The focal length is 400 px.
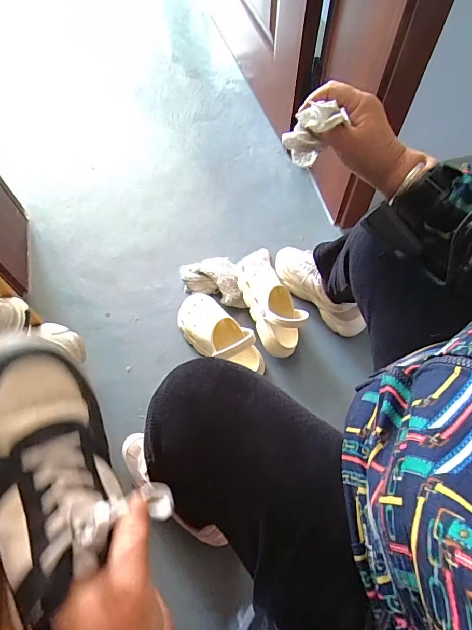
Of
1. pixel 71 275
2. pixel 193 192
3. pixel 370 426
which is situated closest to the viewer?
pixel 370 426

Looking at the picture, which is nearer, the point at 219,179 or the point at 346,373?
the point at 346,373

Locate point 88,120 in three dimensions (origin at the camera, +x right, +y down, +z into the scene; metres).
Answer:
(-0.521, -0.688, 1.408)

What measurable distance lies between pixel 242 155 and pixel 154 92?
34.2cm

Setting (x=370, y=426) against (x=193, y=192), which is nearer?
(x=370, y=426)

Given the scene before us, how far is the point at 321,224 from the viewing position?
1080 mm

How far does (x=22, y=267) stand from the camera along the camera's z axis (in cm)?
99.0

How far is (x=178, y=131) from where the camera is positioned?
1226mm

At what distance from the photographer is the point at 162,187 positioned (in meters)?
1.124

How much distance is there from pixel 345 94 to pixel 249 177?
0.768 meters

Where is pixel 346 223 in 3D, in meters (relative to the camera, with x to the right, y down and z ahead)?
(0.280, -0.230, 1.004)

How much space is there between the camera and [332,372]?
0.874 metres

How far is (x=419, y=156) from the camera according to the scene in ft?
1.402

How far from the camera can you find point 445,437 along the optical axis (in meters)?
0.221

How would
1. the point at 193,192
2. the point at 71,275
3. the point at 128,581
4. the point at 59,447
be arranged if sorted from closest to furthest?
the point at 128,581, the point at 59,447, the point at 71,275, the point at 193,192

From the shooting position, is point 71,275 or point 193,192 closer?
point 71,275

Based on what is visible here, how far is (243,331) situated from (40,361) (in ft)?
1.963

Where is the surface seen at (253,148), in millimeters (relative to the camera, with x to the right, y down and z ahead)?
(53, -495, 1180)

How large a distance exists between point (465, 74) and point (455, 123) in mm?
118

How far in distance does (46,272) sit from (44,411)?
82.1 centimetres

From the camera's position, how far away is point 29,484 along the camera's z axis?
0.883ft

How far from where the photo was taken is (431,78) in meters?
0.722

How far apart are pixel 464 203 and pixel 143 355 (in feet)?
2.298
